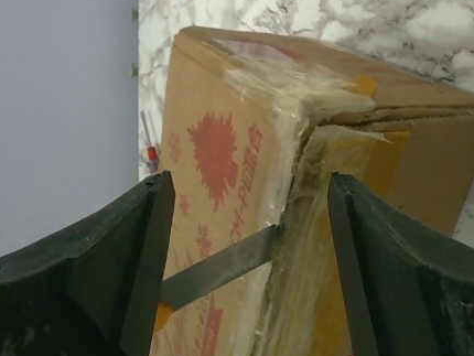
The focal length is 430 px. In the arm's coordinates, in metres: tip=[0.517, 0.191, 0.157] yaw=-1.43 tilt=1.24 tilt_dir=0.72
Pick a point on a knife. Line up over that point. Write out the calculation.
Knife: at (186, 287)
Going straight down, the gripper lands at: (303, 181)
Error right in the image ~ -0.011 m
Error up in the image ~ -0.035 m
Image right, in the arm's axes = (cos(yaw), sin(yaw)) = (cos(-1.43), sin(-1.43)) = (0.140, -0.990)
Image up, in the arm's axes = (-sin(yaw), cos(yaw)) = (0.990, 0.140)
Move = error right * image right + error up * image up = -0.011 * (0.140, -0.990) + (-0.035) * (0.990, 0.140) = (-0.036, 0.006) m
Goal = tip + move = (0.517, 0.191) + (-0.036, 0.006) = (0.481, 0.197) m
Distance to move = sqrt((-0.036)**2 + 0.006**2) = 0.036 m
Lined up to begin with (within 0.02 m)? 0.036 >= 0.02, so no
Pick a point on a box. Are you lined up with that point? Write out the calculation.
Box: at (269, 112)
Going straight down, the gripper lands at: (303, 181)
Error right in the image ~ -0.008 m
Error up in the image ~ 0.025 m
Image right, in the arm's axes = (cos(yaw), sin(yaw)) = (cos(-1.43), sin(-1.43)) = (0.140, -0.990)
Image up, in the arm's axes = (-sin(yaw), cos(yaw)) = (0.990, 0.140)
Move = error right * image right + error up * image up = -0.008 * (0.140, -0.990) + 0.025 * (0.990, 0.140) = (0.024, 0.011) m
Goal = tip + move = (0.517, 0.191) + (0.024, 0.011) = (0.541, 0.202) m
Distance to move = sqrt(0.024**2 + 0.011**2) = 0.026 m
Lined up (within 0.02 m)? 0.026 >= 0.02, so no
